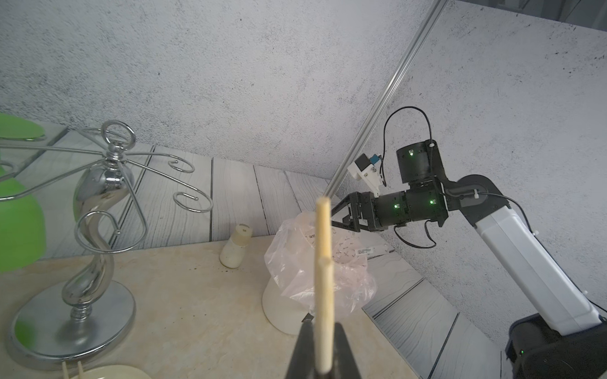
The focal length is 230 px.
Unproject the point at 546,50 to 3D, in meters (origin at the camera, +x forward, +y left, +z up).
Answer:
(0.560, -0.615, 0.329)

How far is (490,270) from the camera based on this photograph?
60.6 cm

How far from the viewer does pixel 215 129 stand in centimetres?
54.7

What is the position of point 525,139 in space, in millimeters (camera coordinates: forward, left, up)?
(577, -587, 125)

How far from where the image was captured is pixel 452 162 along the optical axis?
2.262 ft

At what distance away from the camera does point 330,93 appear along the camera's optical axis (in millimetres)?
695

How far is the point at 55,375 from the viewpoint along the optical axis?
1.087 feet

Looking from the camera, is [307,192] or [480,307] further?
[307,192]

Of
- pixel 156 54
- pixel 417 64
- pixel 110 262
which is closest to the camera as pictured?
pixel 110 262

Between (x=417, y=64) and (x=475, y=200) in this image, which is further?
(x=417, y=64)

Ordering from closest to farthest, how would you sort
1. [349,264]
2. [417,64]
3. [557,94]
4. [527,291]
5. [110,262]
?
1. [527,291]
2. [110,262]
3. [349,264]
4. [557,94]
5. [417,64]

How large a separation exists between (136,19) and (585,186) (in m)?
0.954

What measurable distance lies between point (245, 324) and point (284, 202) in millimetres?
398

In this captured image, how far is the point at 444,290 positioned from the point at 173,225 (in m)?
0.799

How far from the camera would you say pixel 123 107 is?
1.400 feet

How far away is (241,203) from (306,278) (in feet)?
1.149

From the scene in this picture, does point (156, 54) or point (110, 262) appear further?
point (156, 54)

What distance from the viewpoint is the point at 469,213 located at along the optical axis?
0.336 metres

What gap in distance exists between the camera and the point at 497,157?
616 mm

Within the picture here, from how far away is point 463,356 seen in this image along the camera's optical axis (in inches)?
24.85

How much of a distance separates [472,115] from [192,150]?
0.775 m

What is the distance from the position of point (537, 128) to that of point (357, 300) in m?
0.619

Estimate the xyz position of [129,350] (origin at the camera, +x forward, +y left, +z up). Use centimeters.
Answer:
(39.5, 29.5, -25.7)
